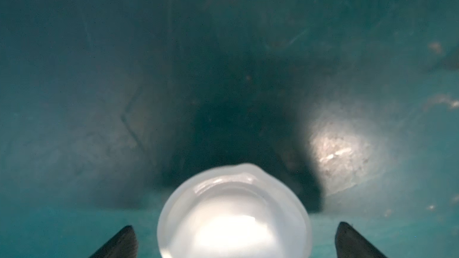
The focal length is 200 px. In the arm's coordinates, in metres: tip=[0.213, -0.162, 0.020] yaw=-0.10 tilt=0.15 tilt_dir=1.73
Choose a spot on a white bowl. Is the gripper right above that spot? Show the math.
White bowl: at (235, 225)
Spot straight below the gripper: (232, 226)
Offset right in the image ≈ 0.002 m
Offset up in the image ≈ 0.000 m
Image right, in the arm's axes = (cos(yaw), sin(yaw)) = (cos(-0.10), sin(-0.10)) = (0.995, -0.100)
Image up, in the arm's axes = (-sin(yaw), cos(yaw)) = (0.100, 0.995)
Move = offset right × image right + offset up × image up = 0.002 × (0.995, -0.100) + 0.000 × (0.100, 0.995) = (0.002, 0.000) m
Target = tip + move = (0.213, -0.162) + (0.002, 0.000) = (0.215, -0.162) m
Length of the move = √(0.002² + 0.000²) = 0.002 m
Lined up (within 0.02 m)? 0.002 < 0.02, so yes
